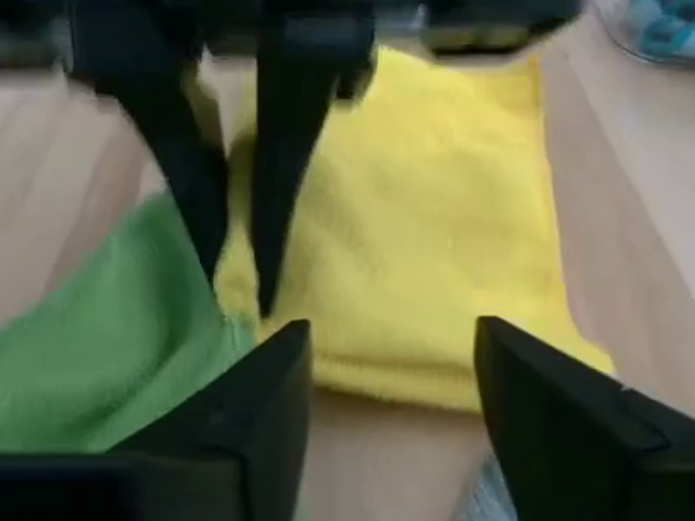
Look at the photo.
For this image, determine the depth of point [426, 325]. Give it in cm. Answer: Approximately 19.0 cm.
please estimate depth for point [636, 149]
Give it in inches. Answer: Approximately 11.5 in.
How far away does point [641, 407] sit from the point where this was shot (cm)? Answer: Approximately 7.0 cm.
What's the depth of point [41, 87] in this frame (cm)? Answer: Approximately 28.3 cm.
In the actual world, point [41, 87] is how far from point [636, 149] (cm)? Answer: Approximately 31.5 cm.
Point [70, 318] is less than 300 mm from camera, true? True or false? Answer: True.
